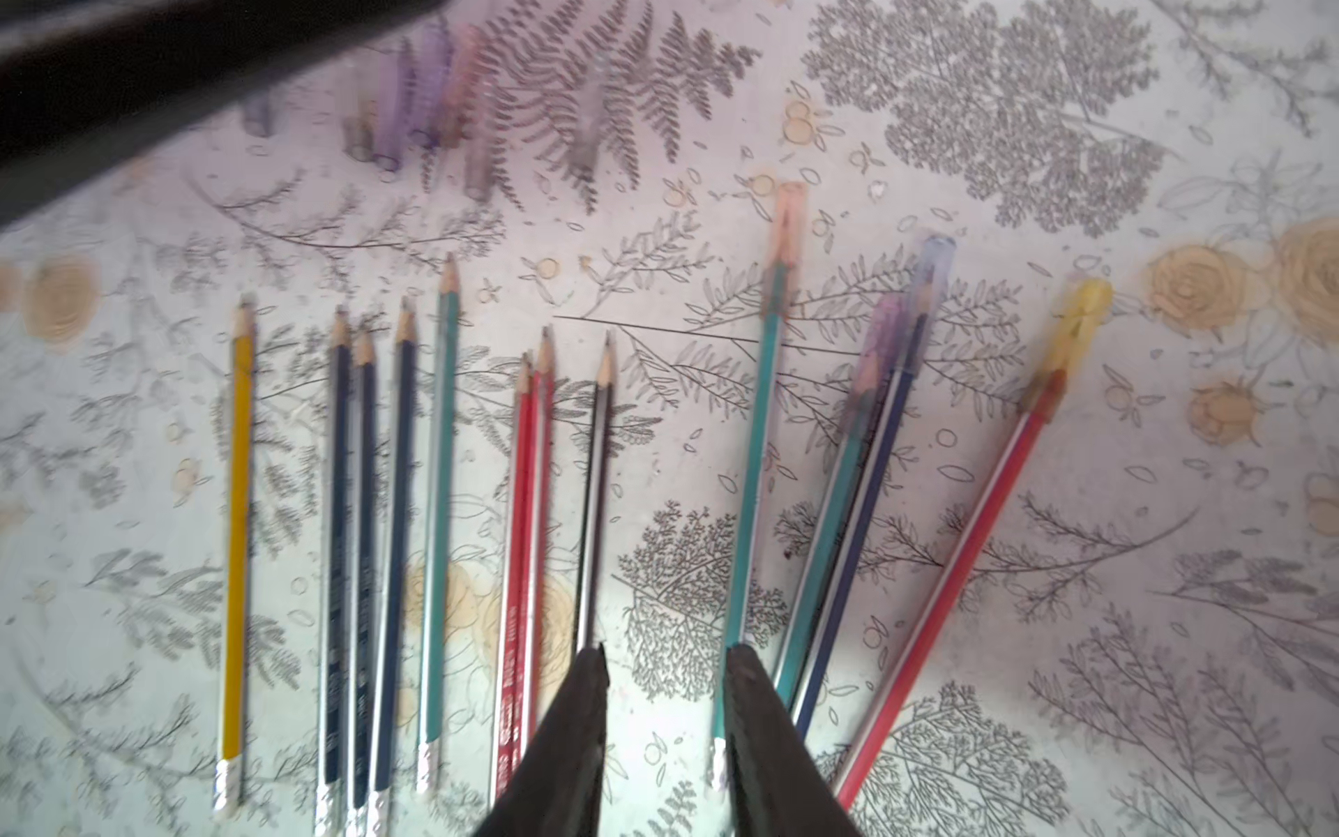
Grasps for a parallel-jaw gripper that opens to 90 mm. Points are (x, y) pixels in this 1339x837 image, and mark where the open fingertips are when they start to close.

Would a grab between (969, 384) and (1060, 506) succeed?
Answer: Yes

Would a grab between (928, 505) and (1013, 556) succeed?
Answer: Yes

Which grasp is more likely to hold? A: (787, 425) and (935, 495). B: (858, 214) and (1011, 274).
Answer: A

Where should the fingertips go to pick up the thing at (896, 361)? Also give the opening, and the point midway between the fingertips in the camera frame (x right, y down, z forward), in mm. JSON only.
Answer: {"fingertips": [[803, 442], [915, 483]], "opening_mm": 39, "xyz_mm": [68, 16, 162]}

